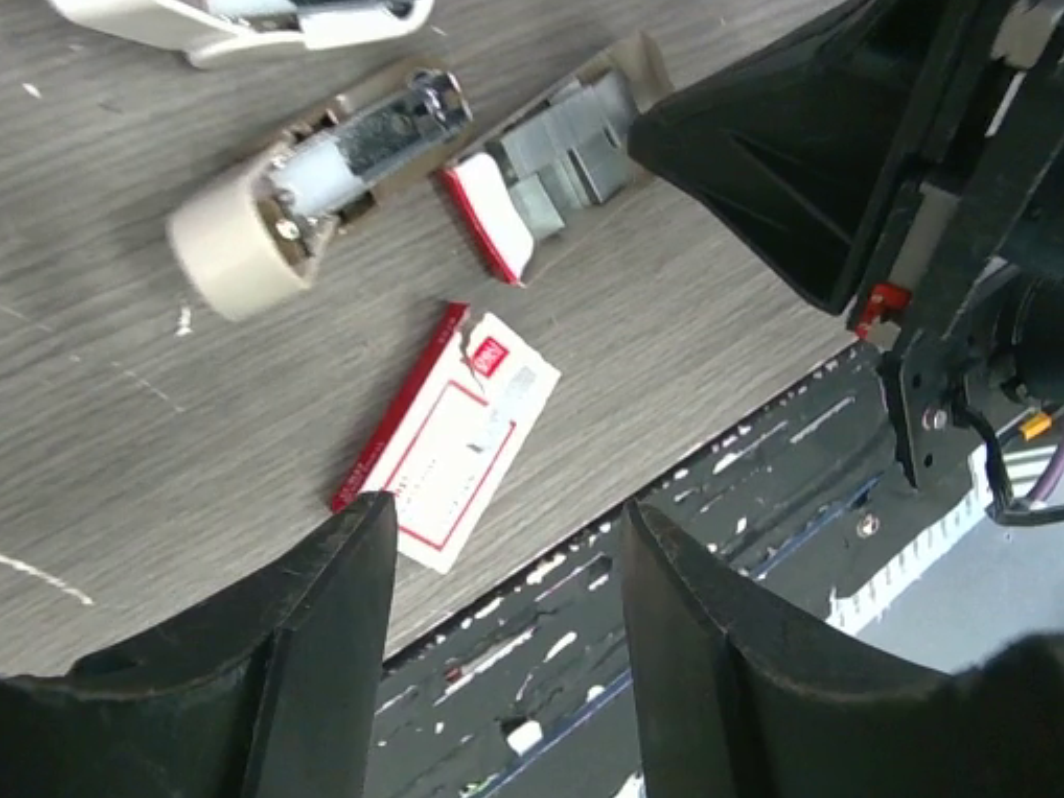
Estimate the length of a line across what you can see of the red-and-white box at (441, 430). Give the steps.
Actual span ≈ 3.8 cm
Edges: (394, 402), (507, 470)
Apparent span = √((507 - 394)² + (470 - 402)²) = 132 px
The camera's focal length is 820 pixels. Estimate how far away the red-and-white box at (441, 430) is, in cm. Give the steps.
Depth = focal length · actual span / apparent span = 820 · 3.8 / 132 = 23.6 cm
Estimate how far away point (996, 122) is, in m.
0.15
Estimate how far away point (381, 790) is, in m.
0.25
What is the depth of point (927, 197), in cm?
16.3
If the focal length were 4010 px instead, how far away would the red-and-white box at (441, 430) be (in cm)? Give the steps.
Depth = focal length · actual span / apparent span = 4010 · 3.8 / 132 = 115.4 cm
